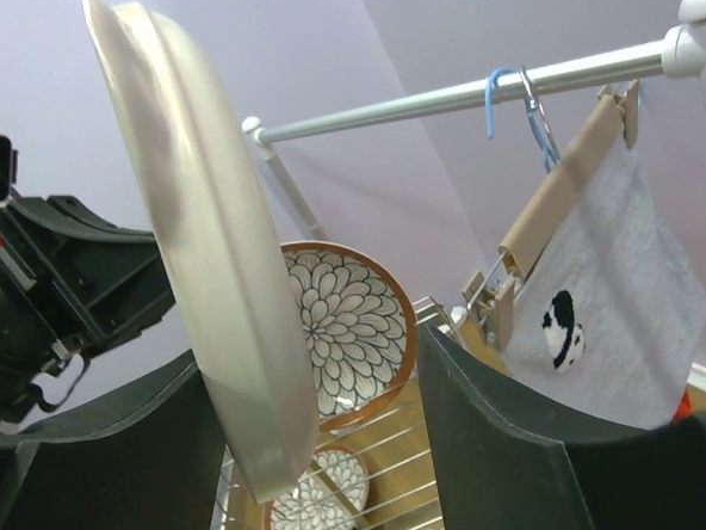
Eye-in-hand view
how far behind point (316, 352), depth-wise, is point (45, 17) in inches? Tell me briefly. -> Something like 6.1 inches.
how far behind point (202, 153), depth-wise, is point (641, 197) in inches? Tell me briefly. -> Something like 12.8 inches.
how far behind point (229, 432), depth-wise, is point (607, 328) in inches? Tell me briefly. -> Something like 11.1 inches.
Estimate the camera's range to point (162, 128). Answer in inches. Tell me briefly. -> The depth is 3.8 inches.
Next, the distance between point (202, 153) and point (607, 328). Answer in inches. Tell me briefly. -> It comes to 15.5 inches.
